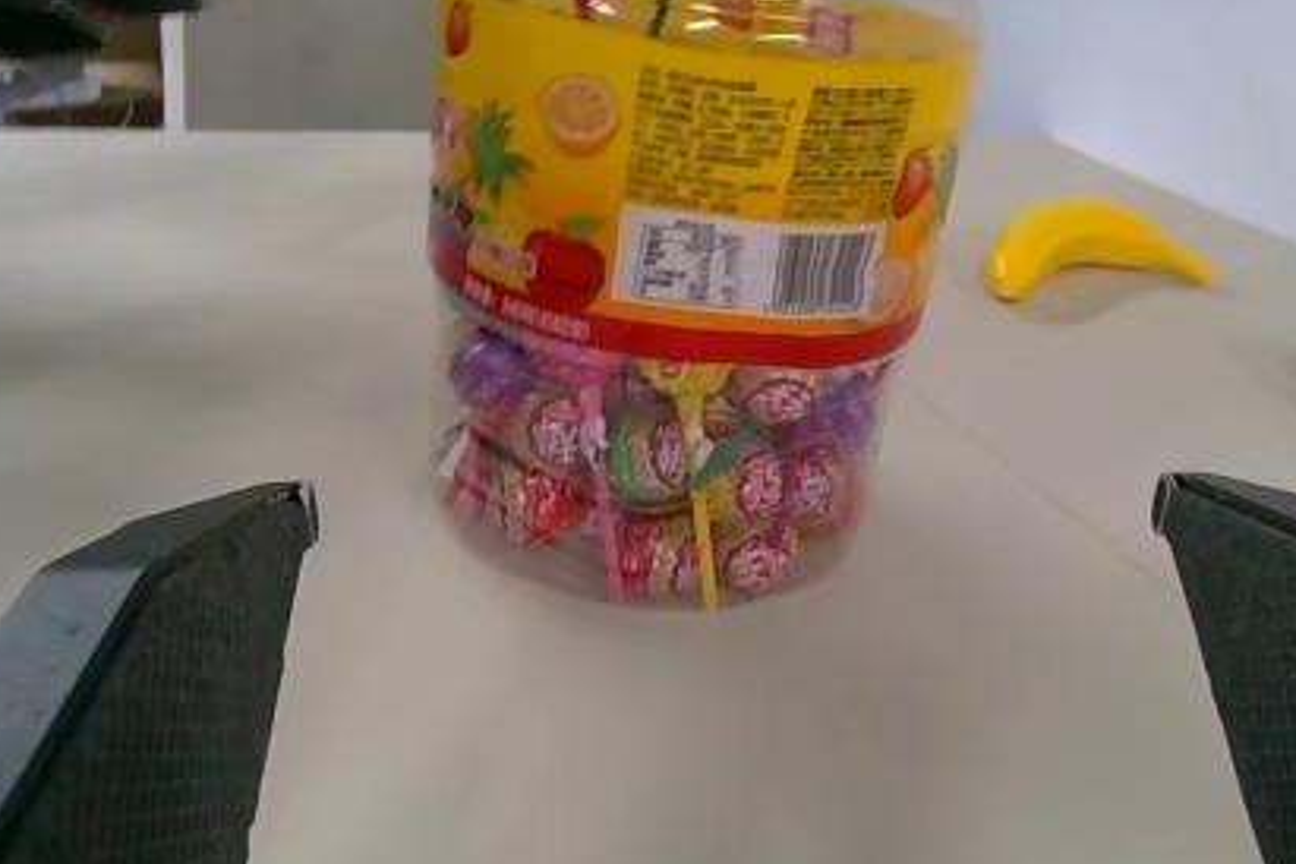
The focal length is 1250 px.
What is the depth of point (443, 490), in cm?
38.7
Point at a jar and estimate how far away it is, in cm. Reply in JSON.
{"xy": [698, 175], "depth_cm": 27.4}
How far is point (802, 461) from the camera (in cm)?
32.5
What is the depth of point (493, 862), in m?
0.254
